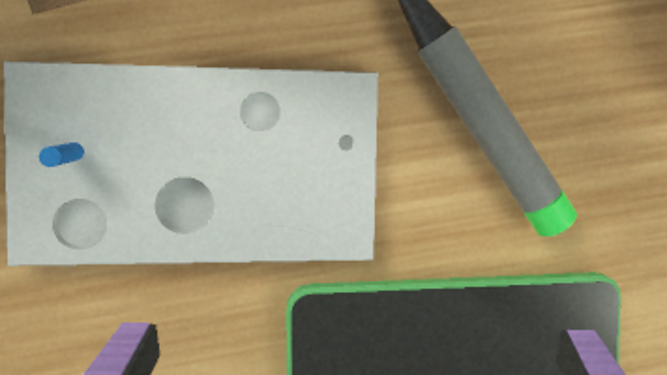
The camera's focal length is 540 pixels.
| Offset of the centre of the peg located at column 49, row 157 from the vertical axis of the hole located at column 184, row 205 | 4.4 cm |
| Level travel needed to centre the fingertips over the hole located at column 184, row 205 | 5.8 cm |
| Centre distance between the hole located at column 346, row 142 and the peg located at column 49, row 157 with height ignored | 10.0 cm |
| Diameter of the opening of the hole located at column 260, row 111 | 1.5 cm |
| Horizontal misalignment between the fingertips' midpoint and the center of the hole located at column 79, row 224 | 9.4 cm |
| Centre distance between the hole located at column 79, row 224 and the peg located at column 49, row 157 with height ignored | 2.7 cm |
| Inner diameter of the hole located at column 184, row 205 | 2.2 cm |
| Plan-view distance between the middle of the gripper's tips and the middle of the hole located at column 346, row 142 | 4.0 cm |
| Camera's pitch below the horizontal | 80 degrees |
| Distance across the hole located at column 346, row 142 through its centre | 0.6 cm |
